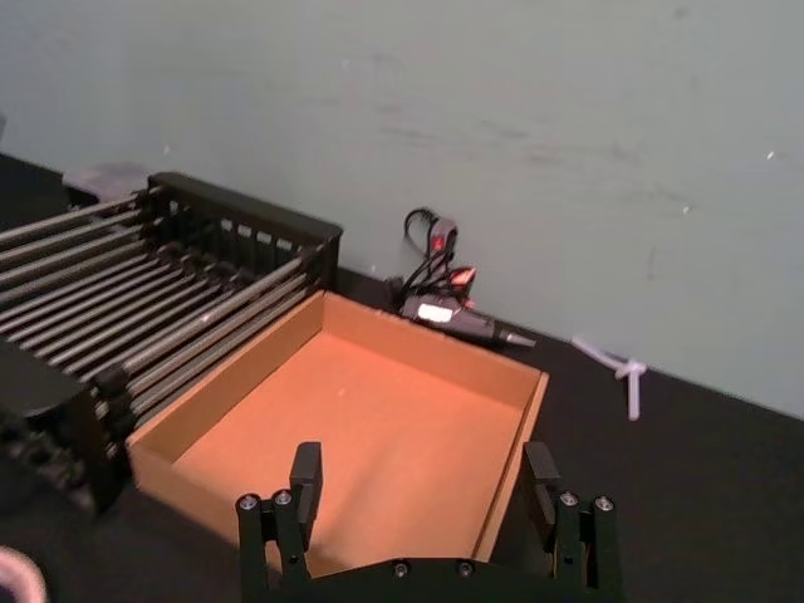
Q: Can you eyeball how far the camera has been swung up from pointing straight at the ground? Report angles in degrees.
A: 59
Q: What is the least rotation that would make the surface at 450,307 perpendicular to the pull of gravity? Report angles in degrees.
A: 45
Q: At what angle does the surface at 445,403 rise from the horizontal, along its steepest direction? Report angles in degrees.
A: 1
